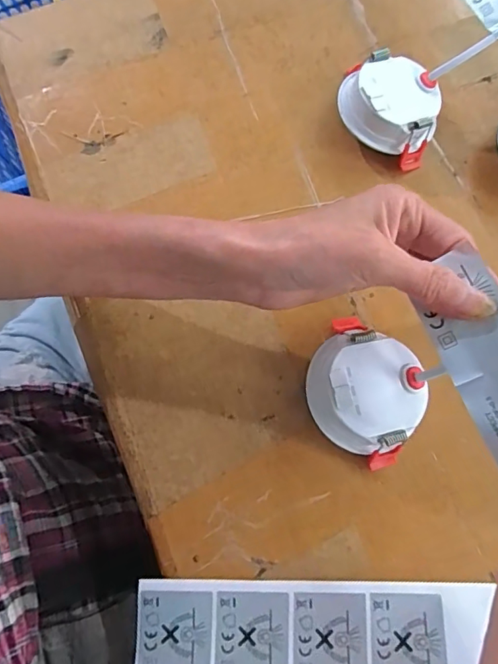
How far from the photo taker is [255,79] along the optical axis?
1.156ft

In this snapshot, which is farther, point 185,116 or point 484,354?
point 185,116

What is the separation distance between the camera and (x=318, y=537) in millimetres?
300

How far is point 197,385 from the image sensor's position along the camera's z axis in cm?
31.5

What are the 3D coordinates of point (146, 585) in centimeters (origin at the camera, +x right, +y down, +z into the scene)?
(-5.7, 13.8, 29.1)

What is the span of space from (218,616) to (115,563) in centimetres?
8.8

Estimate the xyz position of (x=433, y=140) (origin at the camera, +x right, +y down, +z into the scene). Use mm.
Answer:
(132, -138, 337)

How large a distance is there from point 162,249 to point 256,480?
14.9cm

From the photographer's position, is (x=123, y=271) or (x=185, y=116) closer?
(x=123, y=271)

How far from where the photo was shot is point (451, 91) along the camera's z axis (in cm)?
34.4

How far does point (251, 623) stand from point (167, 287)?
19.1cm

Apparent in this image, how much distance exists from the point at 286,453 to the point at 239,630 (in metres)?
0.096

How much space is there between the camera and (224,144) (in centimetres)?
34.4

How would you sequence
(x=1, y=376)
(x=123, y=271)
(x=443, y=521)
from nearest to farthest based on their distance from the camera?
1. (x=123, y=271)
2. (x=443, y=521)
3. (x=1, y=376)

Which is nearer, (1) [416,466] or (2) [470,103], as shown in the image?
(1) [416,466]

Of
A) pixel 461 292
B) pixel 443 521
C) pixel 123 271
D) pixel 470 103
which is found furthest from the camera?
pixel 470 103

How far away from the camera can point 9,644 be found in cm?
24.9

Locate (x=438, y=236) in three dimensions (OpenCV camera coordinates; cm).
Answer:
(9.5, -4.9, 24.1)

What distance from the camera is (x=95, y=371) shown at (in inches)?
12.61

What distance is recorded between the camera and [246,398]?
312mm

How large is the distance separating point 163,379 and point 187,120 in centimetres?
18.7

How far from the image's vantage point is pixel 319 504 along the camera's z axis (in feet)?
0.992

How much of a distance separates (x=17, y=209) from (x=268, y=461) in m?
0.205
